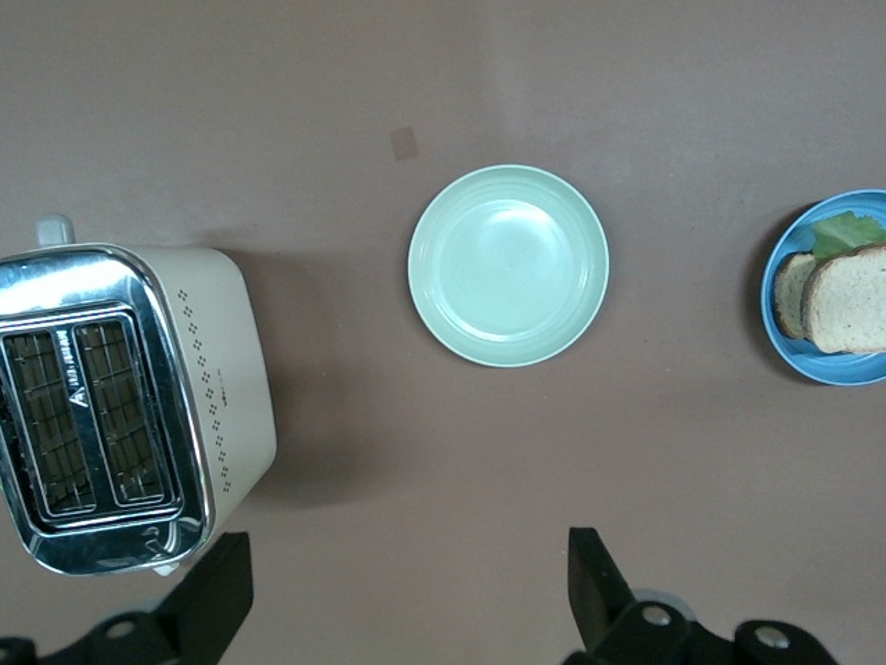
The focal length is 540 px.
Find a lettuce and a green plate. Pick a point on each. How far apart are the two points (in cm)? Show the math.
Lettuce: pixel (845, 232), depth ≈ 51.0 cm
Green plate: pixel (508, 252), depth ≈ 54.6 cm
Difference across the image ≈ 32.0 cm
Depth difference = 54.6 − 51.0 = 3.6 cm
Distance = √(difference across the image² + depth difference²) = √(32.0² + 3.6²) = 32.2 cm
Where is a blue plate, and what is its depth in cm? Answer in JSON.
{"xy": [828, 367], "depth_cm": 56.2}
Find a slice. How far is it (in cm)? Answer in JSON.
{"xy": [845, 294], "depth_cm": 51.3}
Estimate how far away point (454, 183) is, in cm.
52.2
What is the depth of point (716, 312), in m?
0.57
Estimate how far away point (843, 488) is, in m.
0.60
